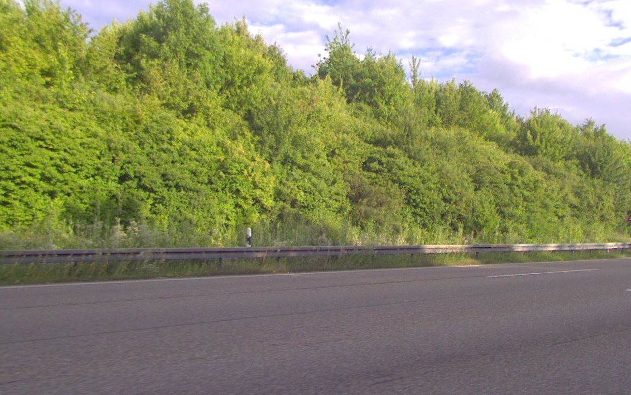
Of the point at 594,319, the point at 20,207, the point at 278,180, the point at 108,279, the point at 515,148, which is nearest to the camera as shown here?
the point at 594,319

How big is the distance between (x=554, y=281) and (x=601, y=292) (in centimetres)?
153

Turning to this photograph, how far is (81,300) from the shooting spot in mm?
8645

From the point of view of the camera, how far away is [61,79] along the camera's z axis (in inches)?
807

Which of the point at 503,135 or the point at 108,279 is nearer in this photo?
the point at 108,279

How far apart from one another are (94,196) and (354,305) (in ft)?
43.5

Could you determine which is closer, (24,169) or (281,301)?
(281,301)

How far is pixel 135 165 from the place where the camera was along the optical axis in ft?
62.9

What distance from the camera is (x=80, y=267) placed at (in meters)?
12.9

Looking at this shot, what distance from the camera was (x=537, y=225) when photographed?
30.9 meters

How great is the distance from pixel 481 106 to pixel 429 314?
139 feet

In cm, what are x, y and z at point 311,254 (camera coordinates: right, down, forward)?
(-13, 177, 1642)

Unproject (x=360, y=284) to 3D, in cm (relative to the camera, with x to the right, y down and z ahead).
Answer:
(96, 180, 1091)

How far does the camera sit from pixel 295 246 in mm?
16445

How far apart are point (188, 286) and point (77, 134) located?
37.8 ft

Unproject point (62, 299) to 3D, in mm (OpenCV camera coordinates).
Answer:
(-4317, 1674, 8630)

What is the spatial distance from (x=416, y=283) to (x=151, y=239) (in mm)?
7185

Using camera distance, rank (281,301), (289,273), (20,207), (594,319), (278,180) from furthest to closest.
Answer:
(278,180) > (20,207) > (289,273) > (281,301) > (594,319)

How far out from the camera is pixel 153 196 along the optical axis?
19.6m

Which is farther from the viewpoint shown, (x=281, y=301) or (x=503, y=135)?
(x=503, y=135)

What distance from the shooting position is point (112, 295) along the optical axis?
8.97 m

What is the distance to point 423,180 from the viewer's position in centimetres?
2690

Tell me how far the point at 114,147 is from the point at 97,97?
3138mm
